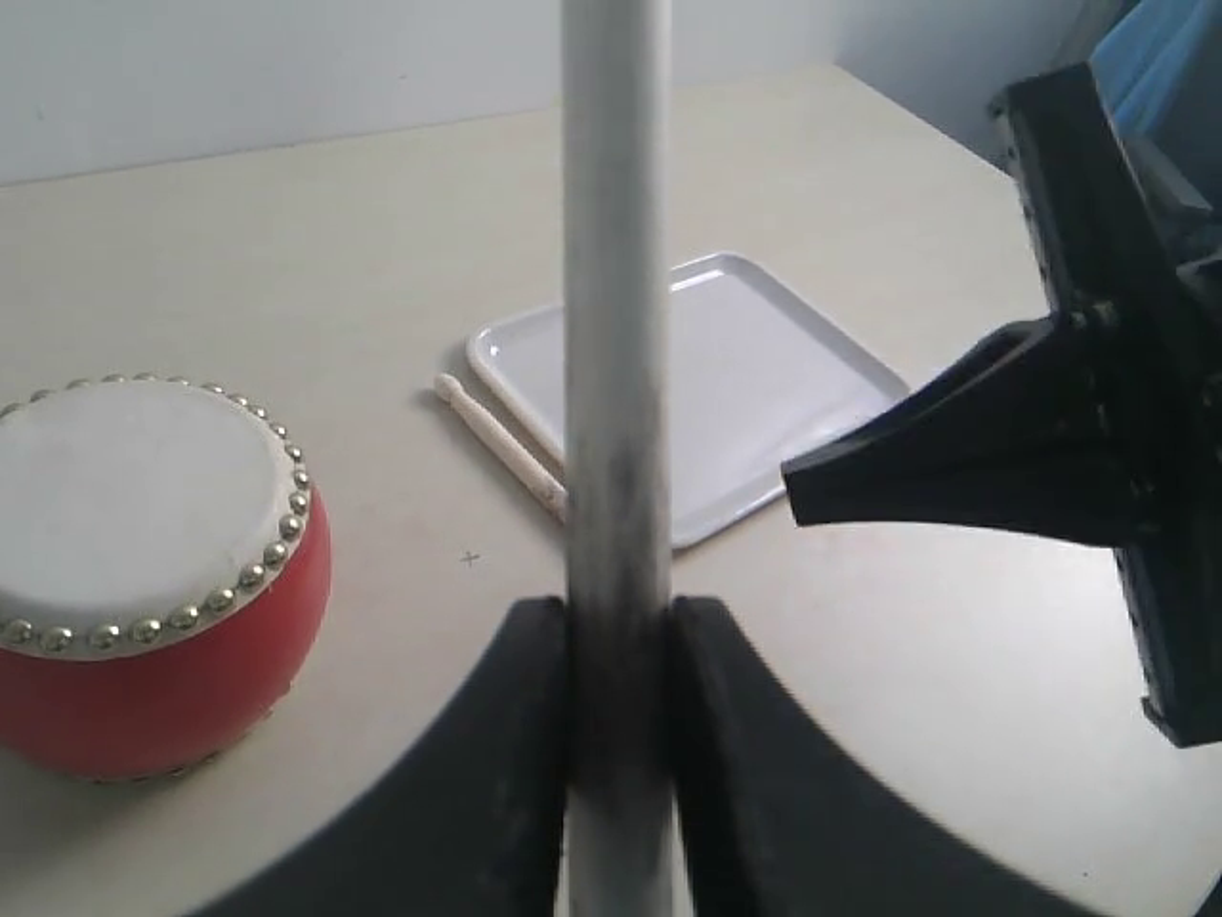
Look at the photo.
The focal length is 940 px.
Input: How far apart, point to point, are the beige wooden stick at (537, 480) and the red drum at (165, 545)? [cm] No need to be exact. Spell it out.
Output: Twenty-two centimetres.
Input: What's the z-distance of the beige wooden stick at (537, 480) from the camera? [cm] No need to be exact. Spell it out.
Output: Fifty-one centimetres.
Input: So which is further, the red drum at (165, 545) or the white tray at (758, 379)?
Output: The white tray.
